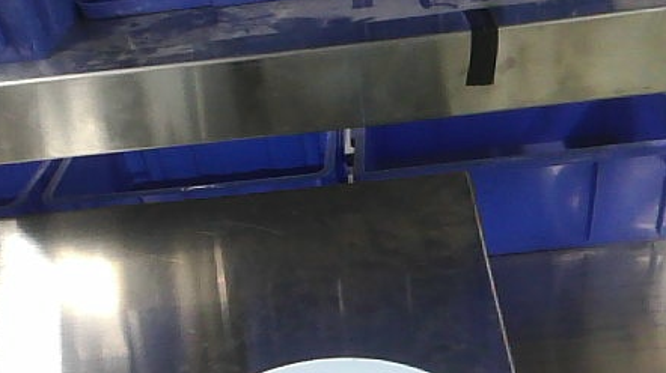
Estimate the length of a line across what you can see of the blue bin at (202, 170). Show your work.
Real span ≈ 44.6 cm
Edges: (47, 186), (339, 157)
Apparent span = √((339 − 47)² + (186 − 157)²) = 293 px
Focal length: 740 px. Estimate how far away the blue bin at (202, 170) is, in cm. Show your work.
Depth = focal length × real span ÷ apparent span = 740 × 44.6 ÷ 293 = 112.6 cm
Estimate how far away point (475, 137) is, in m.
1.204
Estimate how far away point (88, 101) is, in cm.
51.0
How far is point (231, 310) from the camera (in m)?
0.455
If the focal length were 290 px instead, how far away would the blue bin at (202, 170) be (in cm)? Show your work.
Depth = focal length × real span ÷ apparent span = 290 × 44.6 ÷ 293 = 44.1 cm
